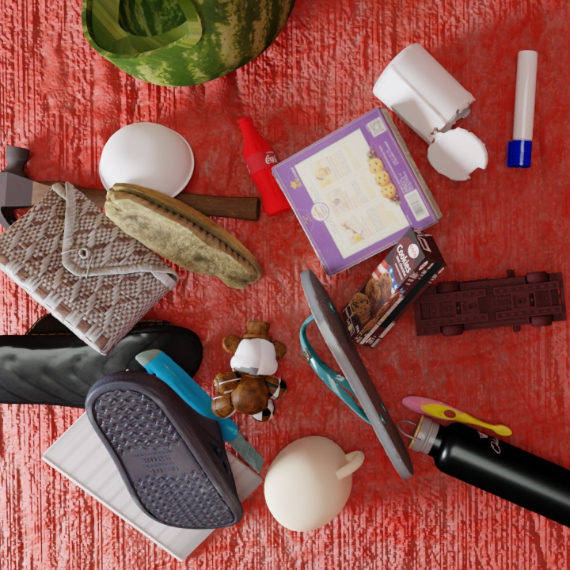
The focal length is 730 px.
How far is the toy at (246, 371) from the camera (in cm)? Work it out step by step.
Edges: (256, 320), (256, 421)
Real size across the line of sight ≈ 11.9 cm
Size in pixels = 421 - 320 = 101 px
Depth = focal length × real size / size in pixels = 730 × 11.9 / 101 = 86.0 cm
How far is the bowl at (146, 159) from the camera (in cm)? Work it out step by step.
Edges: (99, 160), (194, 160)
Real size across the line of sight ≈ 11.0 cm
Size in pixels = 194 - 99 = 95 px
Depth = focal length × real size / size in pixels = 730 × 11.0 / 95 = 84.5 cm
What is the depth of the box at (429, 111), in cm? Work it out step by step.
Edges: (394, 57), (484, 169)
Real size across the line of sight ≈ 16.4 cm
Size in pixels = √((484 - 394)² + (169 - 57)²) = 144 px
Depth = focal length × real size / size in pixels = 730 × 16.4 / 144 = 83.1 cm
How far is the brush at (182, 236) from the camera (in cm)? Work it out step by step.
Edges: (106, 193), (259, 278)
Real size across the line of sight ≈ 20.3 cm
Size in pixels = √((259 - 106)² + (278 - 193)²) = 175 px
Depth = focal length × real size / size in pixels = 730 × 20.3 / 175 = 84.7 cm
